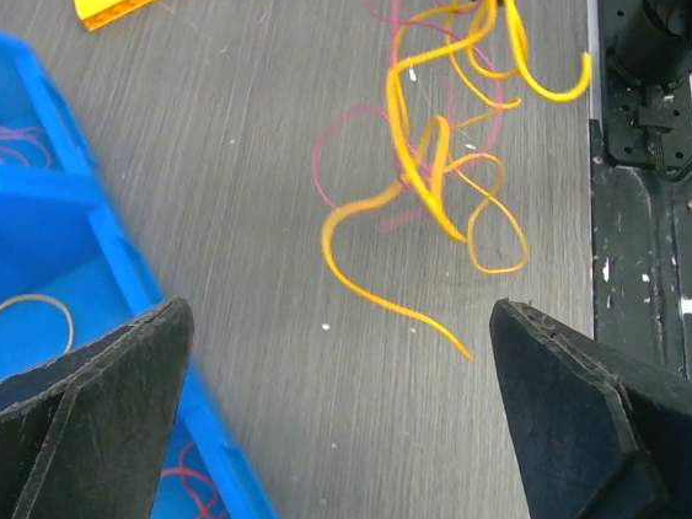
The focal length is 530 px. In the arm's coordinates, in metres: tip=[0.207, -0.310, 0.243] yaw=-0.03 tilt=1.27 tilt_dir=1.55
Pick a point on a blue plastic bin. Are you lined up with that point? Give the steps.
Blue plastic bin: pixel (6, 233)
Going straight down, the gripper lands at: (368, 404)
Offset right in the picture ≈ -0.223 m
Offset up in the picture ≈ 0.095 m
Picture right, in the arm's axes = (cos(yaw), sin(yaw)) = (cos(-0.03), sin(-0.03)) = (1.000, -0.030)
Picture up, in the arm's axes = (-sin(yaw), cos(yaw)) = (0.030, 1.000)
Move = offset right × picture right + offset up × picture up = -0.223 × (1.000, -0.030) + 0.095 × (0.030, 1.000) = (-0.220, 0.102) m
New position = tip + move = (0.207, -0.310) + (-0.220, 0.102) = (-0.013, -0.208) m
Length of the move = √((-0.220)² + 0.102²) = 0.242 m
Lined up (within 0.02 m)? 0.242 ≥ 0.02, so no
